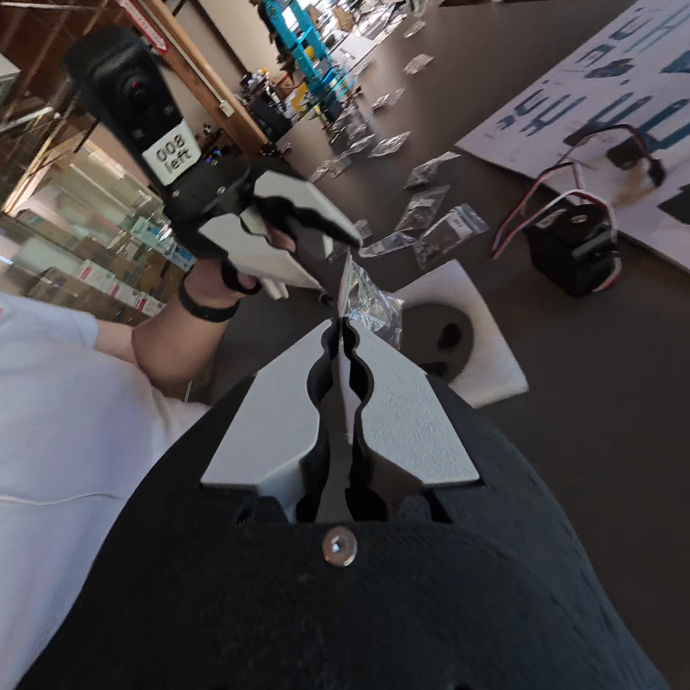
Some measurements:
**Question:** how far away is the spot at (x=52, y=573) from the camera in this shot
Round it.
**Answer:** 16cm

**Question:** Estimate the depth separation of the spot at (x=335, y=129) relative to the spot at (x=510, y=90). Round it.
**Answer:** 30cm

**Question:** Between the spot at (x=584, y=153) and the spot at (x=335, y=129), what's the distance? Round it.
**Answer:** 56cm

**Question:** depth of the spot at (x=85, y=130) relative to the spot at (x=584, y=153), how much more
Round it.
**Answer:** 476cm

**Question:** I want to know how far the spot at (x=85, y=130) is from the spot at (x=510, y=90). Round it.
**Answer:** 739cm

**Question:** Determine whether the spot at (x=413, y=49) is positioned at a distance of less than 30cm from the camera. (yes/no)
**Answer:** No

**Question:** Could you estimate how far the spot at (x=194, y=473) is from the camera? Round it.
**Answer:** 7cm

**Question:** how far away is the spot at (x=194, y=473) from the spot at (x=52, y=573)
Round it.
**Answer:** 19cm

